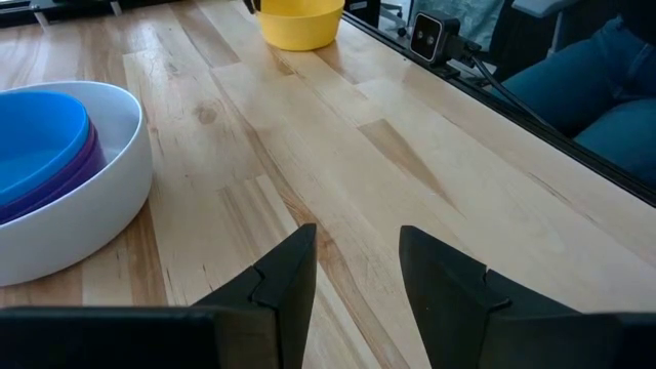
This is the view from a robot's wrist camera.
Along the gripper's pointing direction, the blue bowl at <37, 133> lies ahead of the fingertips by 5.9 inches.
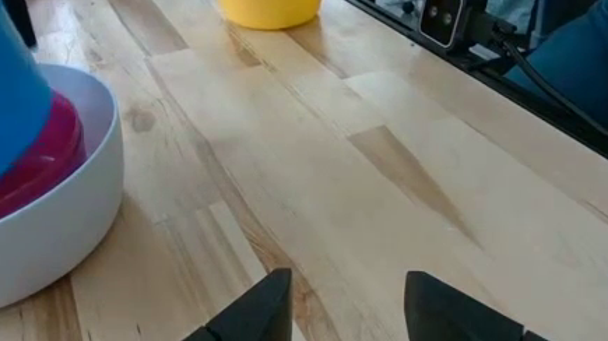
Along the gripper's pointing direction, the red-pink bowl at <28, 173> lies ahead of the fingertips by 3.8 inches.
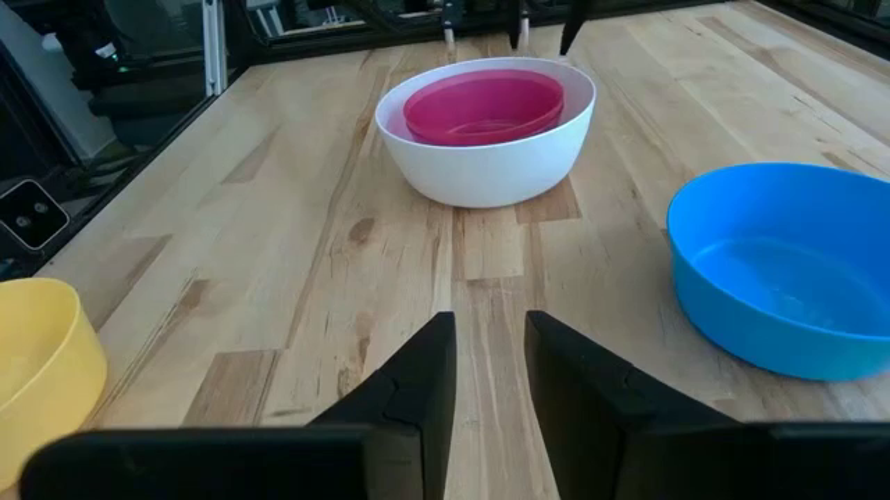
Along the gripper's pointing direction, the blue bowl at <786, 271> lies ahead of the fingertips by 5.2 inches.
